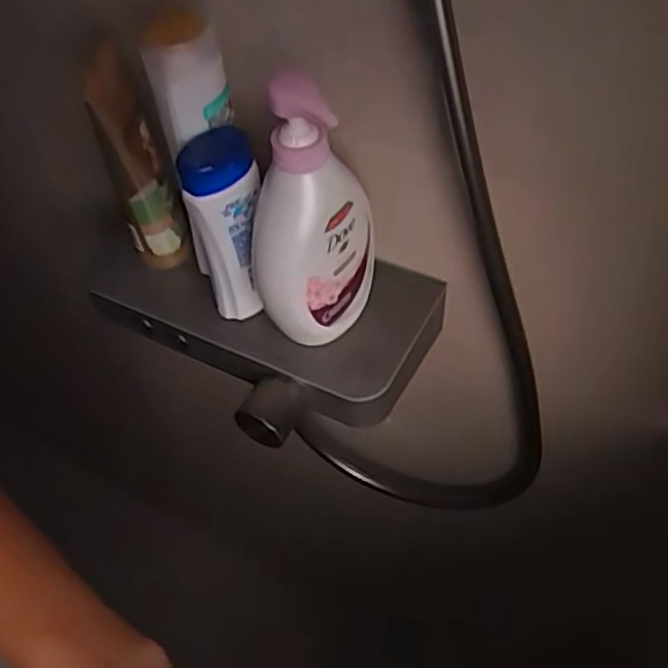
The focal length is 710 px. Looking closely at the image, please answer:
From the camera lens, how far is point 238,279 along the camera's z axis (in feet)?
1.793

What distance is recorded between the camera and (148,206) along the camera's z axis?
1.874 ft

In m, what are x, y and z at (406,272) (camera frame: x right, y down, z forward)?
(0.061, -0.052, 0.601)

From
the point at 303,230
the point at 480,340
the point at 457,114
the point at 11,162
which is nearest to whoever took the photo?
the point at 457,114

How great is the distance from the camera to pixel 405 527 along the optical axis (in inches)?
32.83

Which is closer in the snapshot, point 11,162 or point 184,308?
point 184,308

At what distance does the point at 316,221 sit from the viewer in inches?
18.61

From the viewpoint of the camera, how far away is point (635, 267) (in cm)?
44.9

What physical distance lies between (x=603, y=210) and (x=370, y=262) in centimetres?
19.1

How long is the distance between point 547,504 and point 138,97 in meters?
0.532

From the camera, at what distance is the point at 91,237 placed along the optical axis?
0.745 metres

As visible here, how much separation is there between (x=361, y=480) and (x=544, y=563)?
0.716ft

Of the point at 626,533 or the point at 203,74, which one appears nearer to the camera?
the point at 203,74

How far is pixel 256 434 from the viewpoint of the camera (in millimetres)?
553

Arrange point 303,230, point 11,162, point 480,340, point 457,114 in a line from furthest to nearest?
point 11,162 > point 480,340 > point 303,230 > point 457,114

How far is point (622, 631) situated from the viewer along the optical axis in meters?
0.715

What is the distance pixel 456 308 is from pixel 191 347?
9.05 inches

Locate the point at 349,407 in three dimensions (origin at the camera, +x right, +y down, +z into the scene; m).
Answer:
(0.011, 0.055, 0.538)

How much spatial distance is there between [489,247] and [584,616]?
17.15 inches

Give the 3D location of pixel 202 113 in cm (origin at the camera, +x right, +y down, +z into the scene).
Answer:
(-9.0, -15.2, 48.5)

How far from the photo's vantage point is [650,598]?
688mm

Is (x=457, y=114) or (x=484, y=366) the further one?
(x=484, y=366)

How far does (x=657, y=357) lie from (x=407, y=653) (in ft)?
1.623
